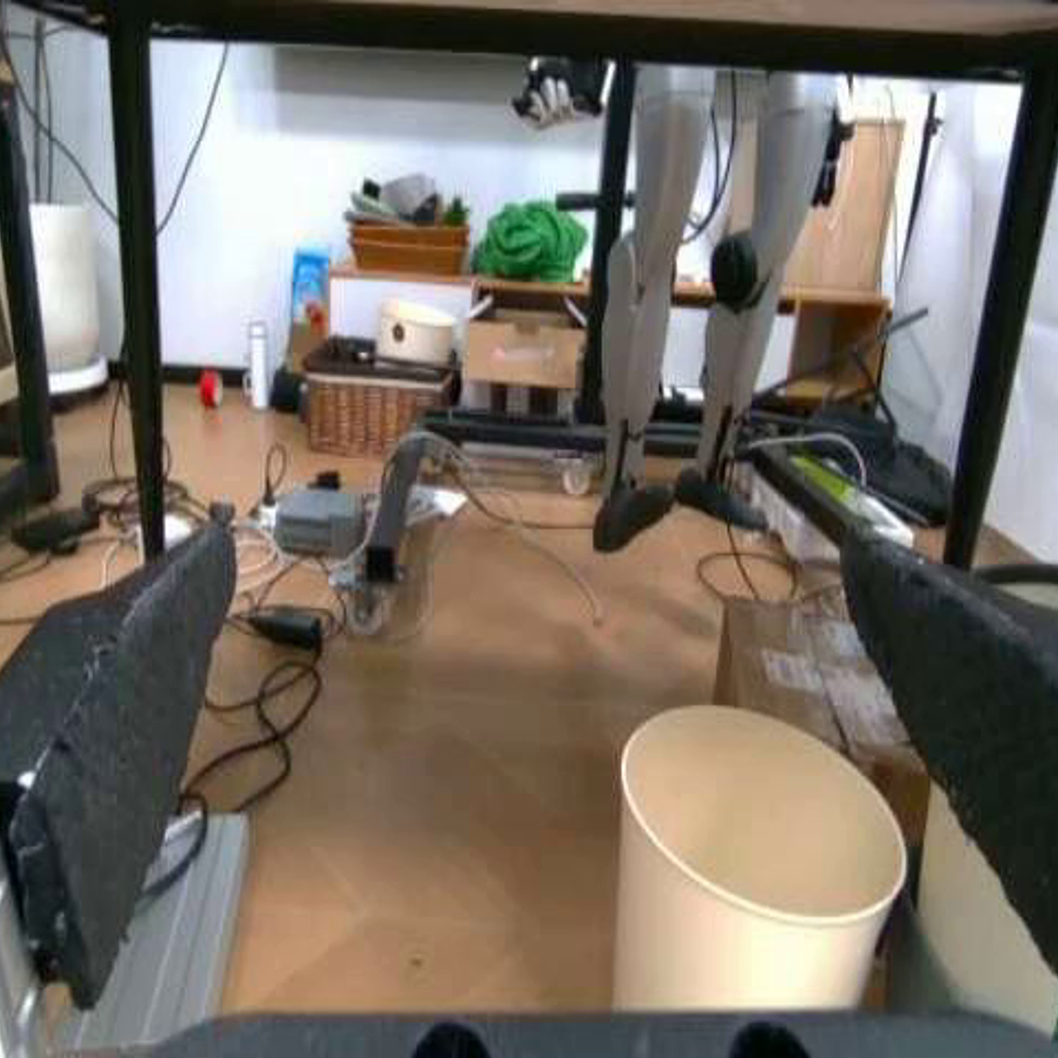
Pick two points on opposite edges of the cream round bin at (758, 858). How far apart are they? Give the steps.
Actual size ≈ 22.5 cm
Opposite edges: (620, 858), (904, 858)
Size in pixels = 904 − 620 = 284 px
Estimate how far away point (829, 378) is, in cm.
241.9
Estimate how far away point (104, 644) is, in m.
0.08
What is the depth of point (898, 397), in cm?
228.2
